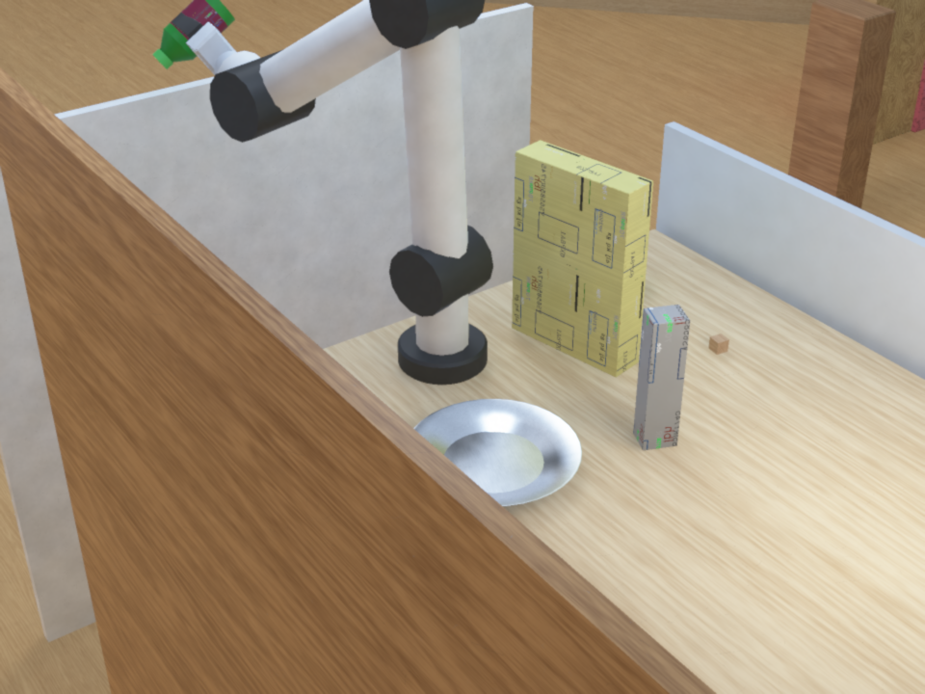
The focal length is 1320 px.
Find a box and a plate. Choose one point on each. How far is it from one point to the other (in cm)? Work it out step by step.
Box: pixel (661, 376), depth ≈ 165.0 cm
Plate: pixel (506, 447), depth ≈ 171.0 cm
Offset in the image plane ≈ 21.4 cm
Depth offset = 171.0 − 165.0 = 6.0 cm
Total distance = √(offset in the image plane² + depth offset²) = √(21.4² + 6.0²) = 22.2 cm
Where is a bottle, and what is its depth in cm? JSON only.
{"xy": [178, 39], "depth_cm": 192.7}
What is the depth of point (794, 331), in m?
1.955
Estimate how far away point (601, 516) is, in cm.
160.0
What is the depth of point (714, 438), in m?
1.732
